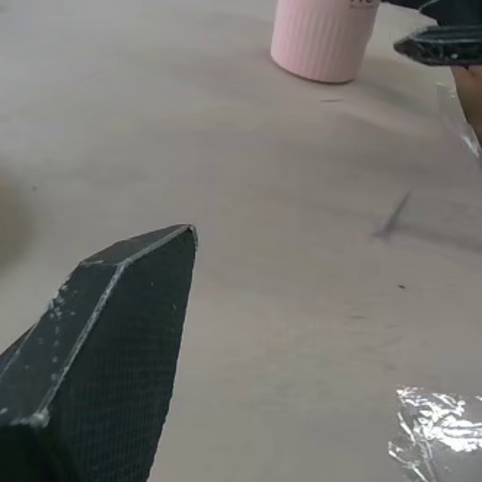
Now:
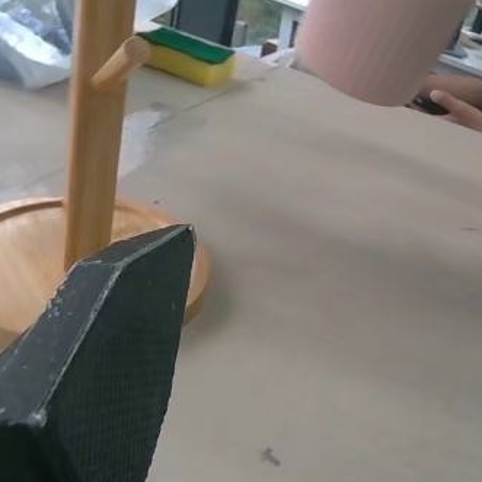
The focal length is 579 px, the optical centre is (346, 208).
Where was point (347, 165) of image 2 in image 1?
[185, 43]
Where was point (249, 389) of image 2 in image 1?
hidden
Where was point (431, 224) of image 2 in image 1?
[286, 100]
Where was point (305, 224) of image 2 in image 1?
[130, 119]
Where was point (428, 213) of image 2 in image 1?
[282, 87]
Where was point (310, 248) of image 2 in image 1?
[136, 146]
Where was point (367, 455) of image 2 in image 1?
[204, 381]
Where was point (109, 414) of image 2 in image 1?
on the gripper
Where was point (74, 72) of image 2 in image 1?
out of view
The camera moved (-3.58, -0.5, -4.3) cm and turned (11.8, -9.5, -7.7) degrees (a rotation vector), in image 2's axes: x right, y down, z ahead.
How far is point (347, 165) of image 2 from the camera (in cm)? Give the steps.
In image 1: (185, 43)
Lens distortion: small
Corrected for the turn = (185, 43) rotated by (-11.8, 9.5, 7.7) degrees = (303, 157)
Disparity in x = 303 − 347 = -44 px
Pixels from centre = 303 − 346 = -43 px
Depth = (focal length × move right − pixels from centre × move ahead) ÷ disparity = (579 × (-3.58) − (-43) × (-4.3)) ÷ (-44) = (-2072.82 − 184.9) ÷ (-44) = -2257.72 ÷ (-44) = 51.3 cm
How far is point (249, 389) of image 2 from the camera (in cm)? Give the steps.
In image 1: hidden, so can't triangulate
Estimated depth ≈ 24.4 cm
